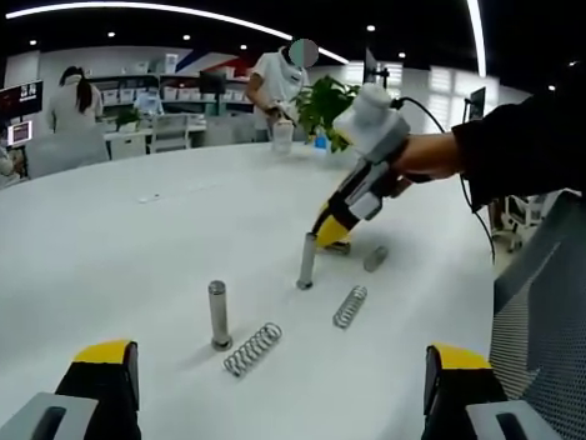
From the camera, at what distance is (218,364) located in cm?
16.7

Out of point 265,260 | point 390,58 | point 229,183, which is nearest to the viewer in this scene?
point 265,260

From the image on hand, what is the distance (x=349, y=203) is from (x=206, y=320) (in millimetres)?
199

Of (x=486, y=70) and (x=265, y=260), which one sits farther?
(x=486, y=70)

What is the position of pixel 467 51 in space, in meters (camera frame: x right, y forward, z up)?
(3.220, 3.316, 3.097)

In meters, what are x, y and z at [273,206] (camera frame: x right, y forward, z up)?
(-0.037, 0.486, 0.024)

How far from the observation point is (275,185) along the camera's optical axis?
0.626m

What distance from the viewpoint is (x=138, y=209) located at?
427 mm

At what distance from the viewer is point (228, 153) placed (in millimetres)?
1082

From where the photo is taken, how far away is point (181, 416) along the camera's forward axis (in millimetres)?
120

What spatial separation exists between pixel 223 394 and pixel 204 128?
3.242 meters

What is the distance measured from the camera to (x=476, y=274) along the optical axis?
0.997 feet

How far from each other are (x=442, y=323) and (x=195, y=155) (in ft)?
3.305

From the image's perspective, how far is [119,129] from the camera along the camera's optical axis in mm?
2819

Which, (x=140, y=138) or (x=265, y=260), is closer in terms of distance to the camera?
(x=265, y=260)

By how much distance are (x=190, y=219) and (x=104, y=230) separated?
14.6 centimetres

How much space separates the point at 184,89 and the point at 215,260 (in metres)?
5.478

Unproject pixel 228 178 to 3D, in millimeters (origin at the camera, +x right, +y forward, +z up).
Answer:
(-169, 670, 109)

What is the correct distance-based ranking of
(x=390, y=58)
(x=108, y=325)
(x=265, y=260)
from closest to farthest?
(x=108, y=325)
(x=265, y=260)
(x=390, y=58)

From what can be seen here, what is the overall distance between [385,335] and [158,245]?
289mm

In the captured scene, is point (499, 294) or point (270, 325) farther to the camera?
point (499, 294)

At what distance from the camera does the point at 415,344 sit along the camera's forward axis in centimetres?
19.4

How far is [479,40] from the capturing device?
269.3 centimetres
